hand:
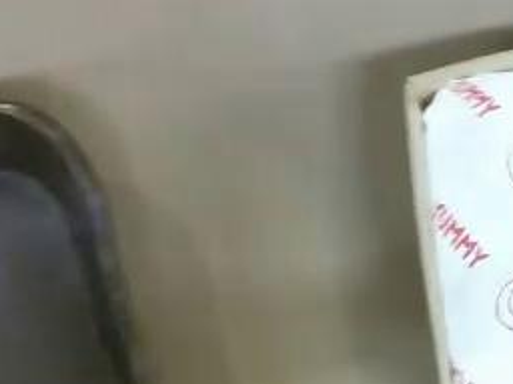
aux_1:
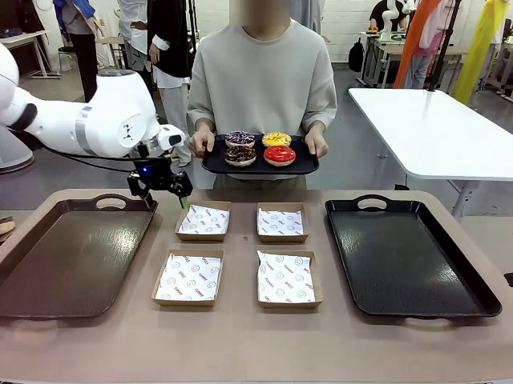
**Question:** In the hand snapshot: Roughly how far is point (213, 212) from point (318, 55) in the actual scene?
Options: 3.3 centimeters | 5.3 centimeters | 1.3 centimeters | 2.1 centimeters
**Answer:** 5.3 centimeters

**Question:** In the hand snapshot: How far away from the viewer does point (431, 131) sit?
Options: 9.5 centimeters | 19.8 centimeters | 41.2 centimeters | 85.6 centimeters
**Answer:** 19.8 centimeters

